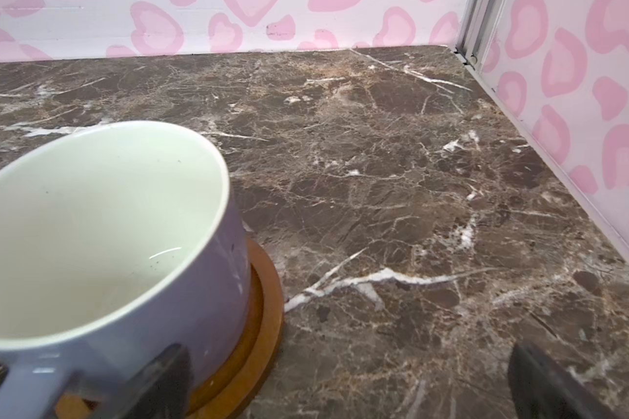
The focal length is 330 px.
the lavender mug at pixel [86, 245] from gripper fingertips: 13 cm.
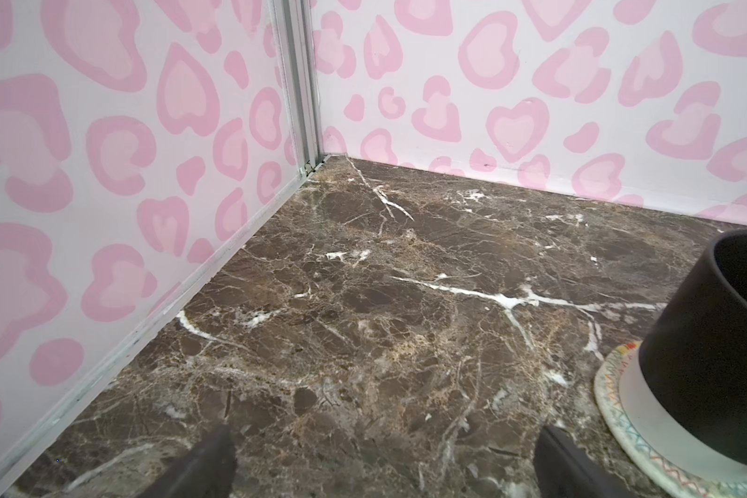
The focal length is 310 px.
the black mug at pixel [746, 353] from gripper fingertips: 15 cm.
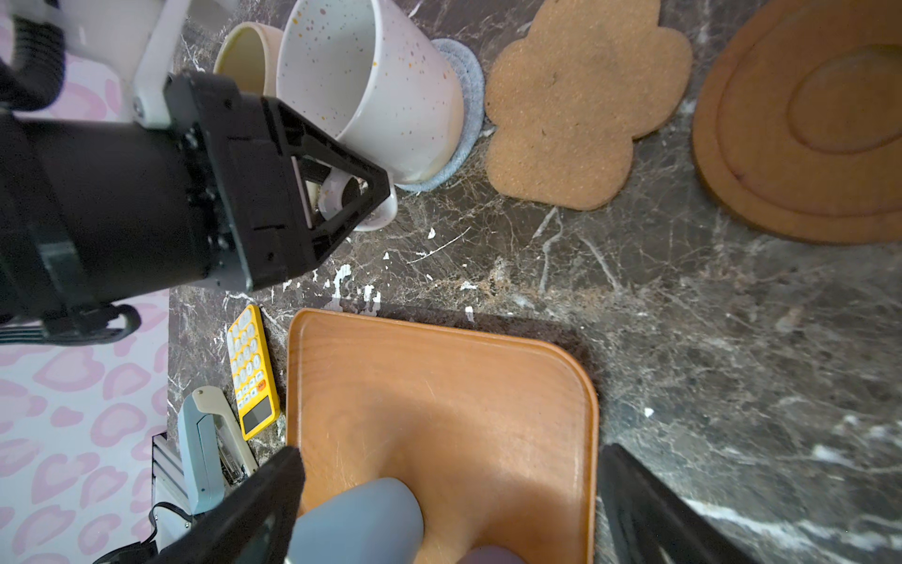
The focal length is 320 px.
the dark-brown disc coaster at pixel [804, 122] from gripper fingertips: 20 cm.
